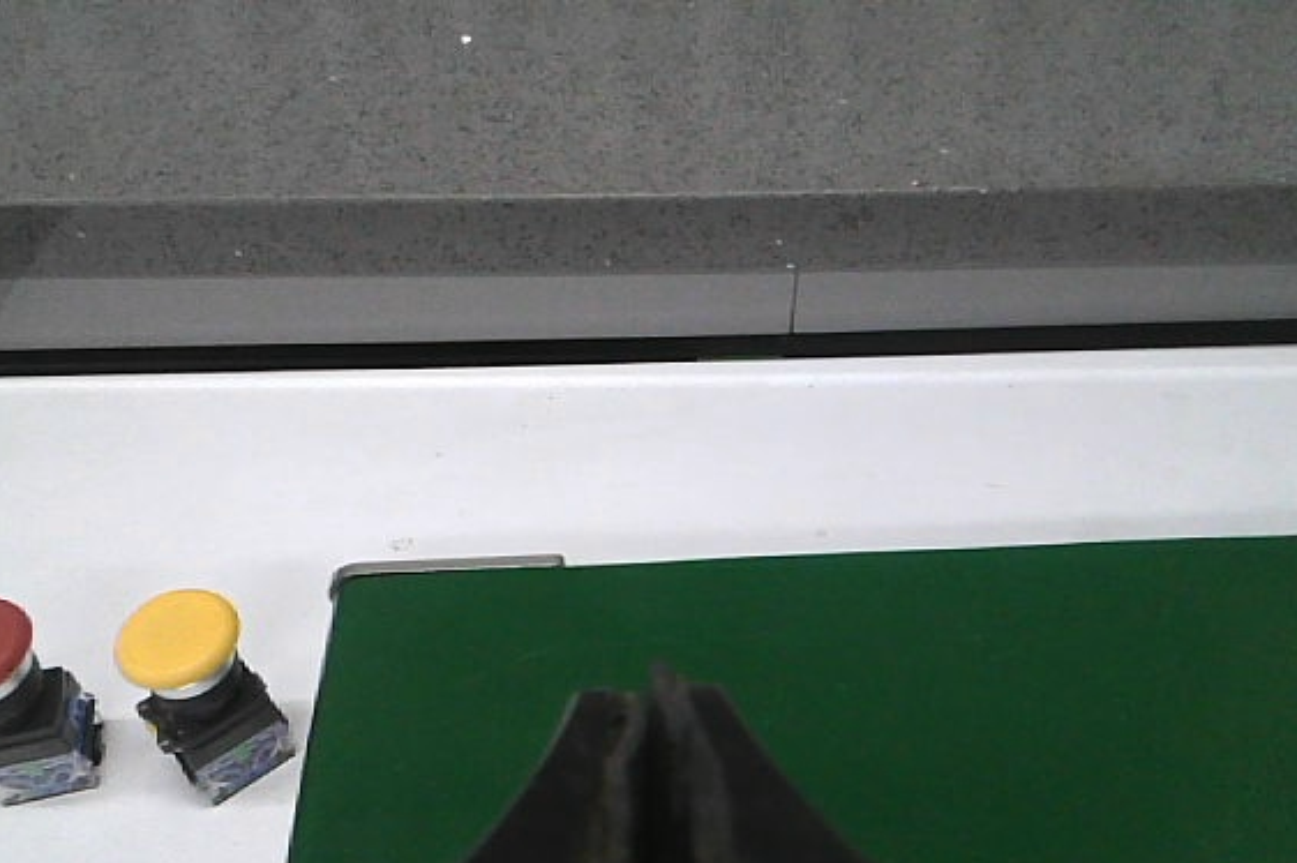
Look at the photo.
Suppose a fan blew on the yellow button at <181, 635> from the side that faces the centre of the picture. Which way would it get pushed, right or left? Left.
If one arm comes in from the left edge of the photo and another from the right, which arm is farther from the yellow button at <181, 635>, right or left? Right.
